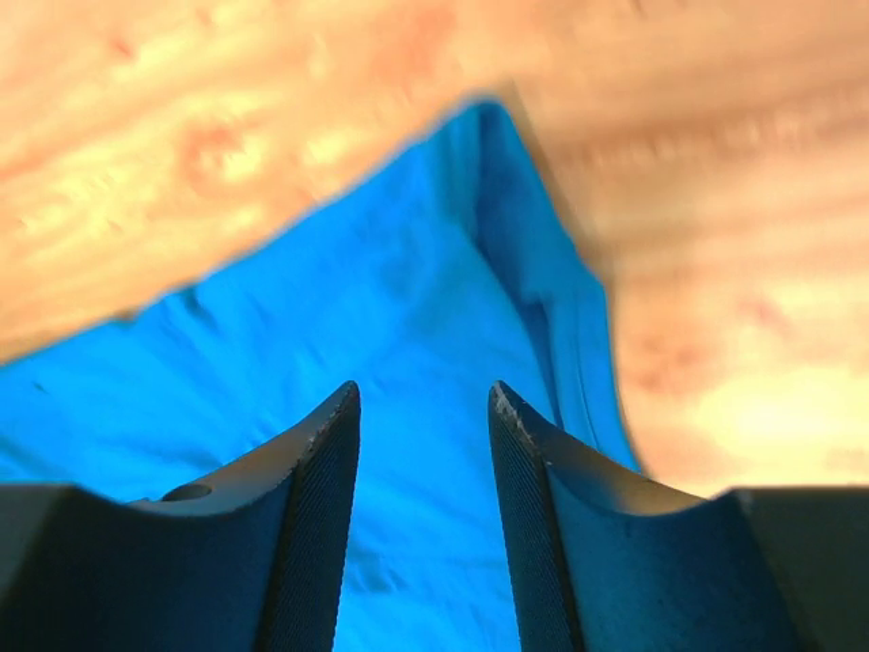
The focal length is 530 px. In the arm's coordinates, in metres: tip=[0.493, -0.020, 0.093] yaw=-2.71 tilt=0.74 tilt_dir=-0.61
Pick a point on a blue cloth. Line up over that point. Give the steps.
Blue cloth: at (436, 284)
Spot straight below the gripper: (497, 338)
Error right in the picture ≈ -0.025 m
Error up in the picture ≈ 0.019 m
Picture right, in the arm's axes = (cos(yaw), sin(yaw)) = (cos(-2.71), sin(-2.71)) = (-0.908, -0.418)
Picture up, in the arm's axes = (-sin(yaw), cos(yaw)) = (0.418, -0.908)
Move = error right · picture right + error up · picture up = -0.025 · (-0.908, -0.418) + 0.019 · (0.418, -0.908) = (0.031, -0.007) m
Goal = tip + move = (0.493, -0.020) + (0.031, -0.007) = (0.524, -0.027) m
Distance to move = √(0.031² + (-0.007)²) = 0.032 m
Already lined up (within 0.02 m)? 0.032 ≥ 0.02, so no
